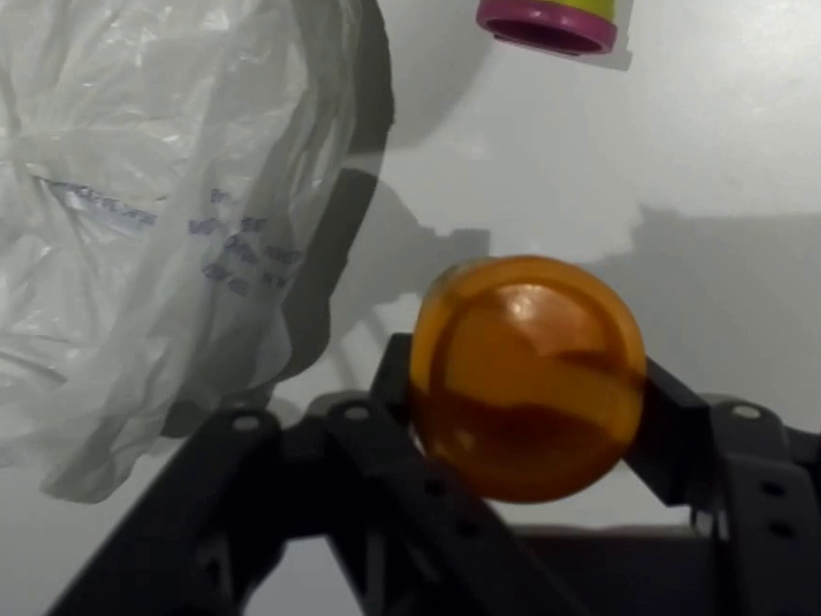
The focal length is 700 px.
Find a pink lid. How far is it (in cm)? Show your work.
Pixel: (518, 11)
Endpoints: (479, 9), (614, 41)
Span in pixels = sqrt((614 - 479)^2 + (41 - 9)^2) = 139 px
Actual span: about 4.8 cm
Distance from the camera = focal length * actual span / span in pixels = 700 * 4.8 / 139 = 24.2 cm
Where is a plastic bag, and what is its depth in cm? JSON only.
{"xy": [63, 95], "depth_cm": 31.6}
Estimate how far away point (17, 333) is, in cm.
35.5
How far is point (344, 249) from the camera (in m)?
0.328
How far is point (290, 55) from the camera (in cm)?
24.8
